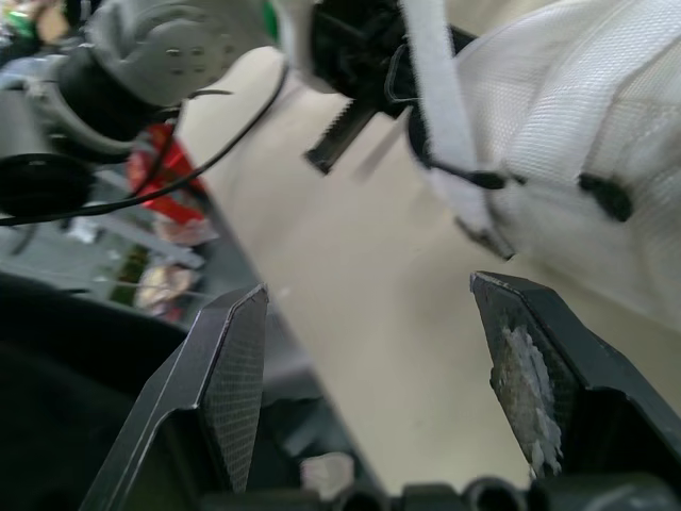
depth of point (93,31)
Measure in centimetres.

21.5 centimetres

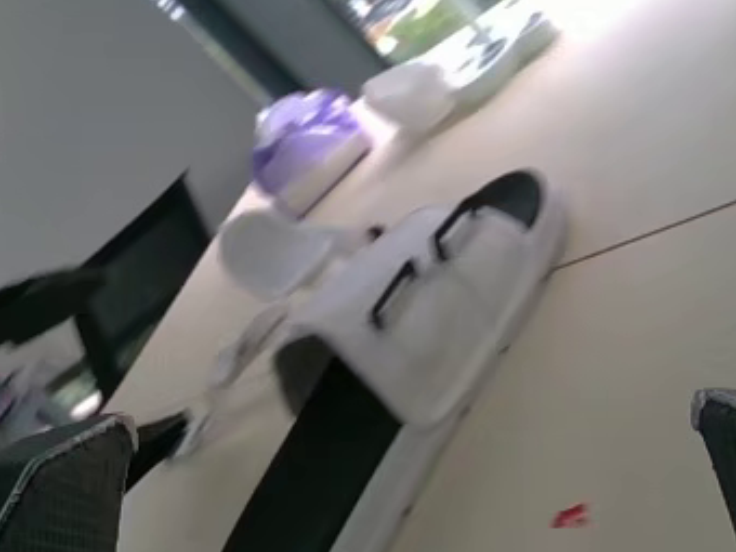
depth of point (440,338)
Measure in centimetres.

36.2 centimetres

